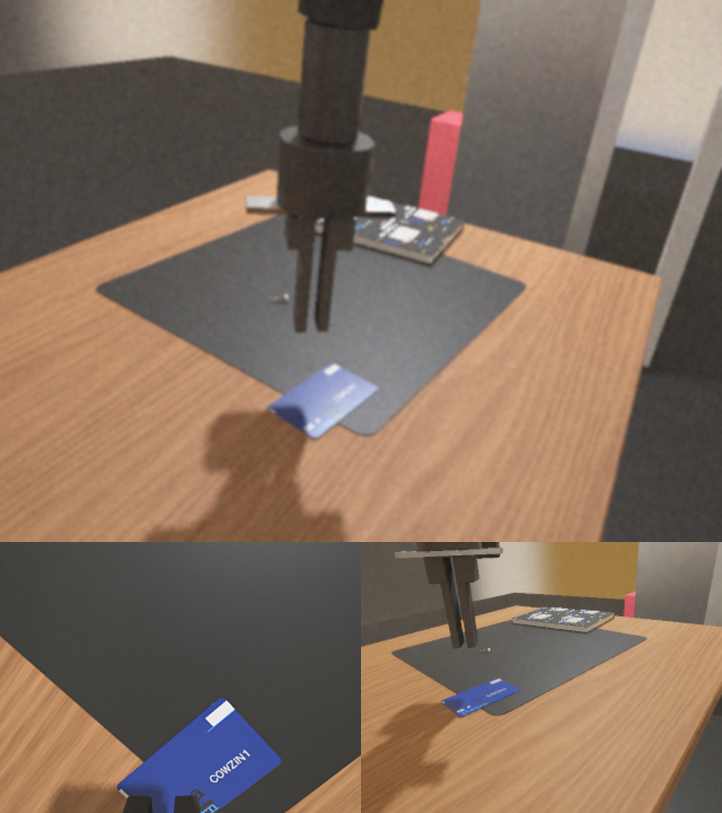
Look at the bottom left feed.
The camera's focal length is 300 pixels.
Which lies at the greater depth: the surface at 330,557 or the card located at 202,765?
The card located at 202,765.
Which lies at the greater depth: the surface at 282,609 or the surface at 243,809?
The surface at 243,809.
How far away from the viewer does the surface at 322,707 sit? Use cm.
About 16.3 centimetres.
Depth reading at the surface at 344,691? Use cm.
About 16.0 centimetres.
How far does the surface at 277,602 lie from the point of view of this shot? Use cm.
About 15.1 centimetres.
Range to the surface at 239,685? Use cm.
About 16.2 centimetres.
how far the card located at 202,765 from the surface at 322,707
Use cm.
About 7.5 centimetres.
